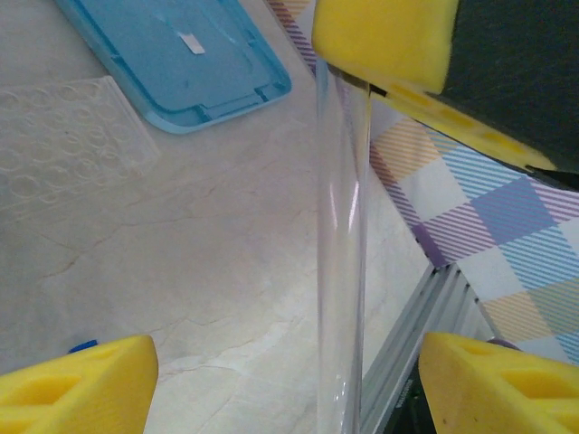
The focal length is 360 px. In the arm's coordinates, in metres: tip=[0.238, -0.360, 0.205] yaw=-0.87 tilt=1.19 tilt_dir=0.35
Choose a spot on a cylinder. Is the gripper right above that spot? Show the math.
Cylinder: pixel (343, 254)
Where the gripper would land: (86, 413)
Gap right in the picture ≈ 0.009 m
Gap up in the picture ≈ 0.026 m
Picture right, in the arm's axes = (cos(yaw), sin(yaw)) = (cos(-0.87), sin(-0.87)) = (0.645, -0.764)
Picture up, in the arm's axes = (-sin(yaw), cos(yaw)) = (0.764, 0.645)
Move = gap right × picture right + gap up × picture up = 0.009 × (0.645, -0.764) + 0.026 × (0.764, 0.645) = (0.026, 0.010) m
Goal = tip + move = (0.238, -0.360) + (0.026, 0.010) = (0.264, -0.350) m
Length of the move = √(0.026² + 0.010²) = 0.028 m
Lined up (within 0.02 m)? 0.028 ≥ 0.02, so no
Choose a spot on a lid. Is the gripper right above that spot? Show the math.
Lid: pixel (173, 63)
Where the gripper would land: (86, 413)
Gap right in the picture ≈ -0.013 m (measured parallel to the ground, though from here the point appears right of the landing spot)
Gap up in the picture ≈ 0.317 m
Picture right, in the arm's axes = (cos(yaw), sin(yaw)) = (cos(-0.87), sin(-0.87)) = (0.645, -0.764)
Picture up, in the arm's axes = (-sin(yaw), cos(yaw)) = (0.764, 0.645)
Move = gap right × picture right + gap up × picture up = -0.013 × (0.645, -0.764) + 0.317 × (0.764, 0.645) = (0.234, 0.214) m
Goal = tip + move = (0.238, -0.360) + (0.234, 0.214) = (0.472, -0.146) m
Length of the move = √(0.234² + 0.214²) = 0.317 m
Lined up (within 0.02 m)? 0.317 ≥ 0.02, so no
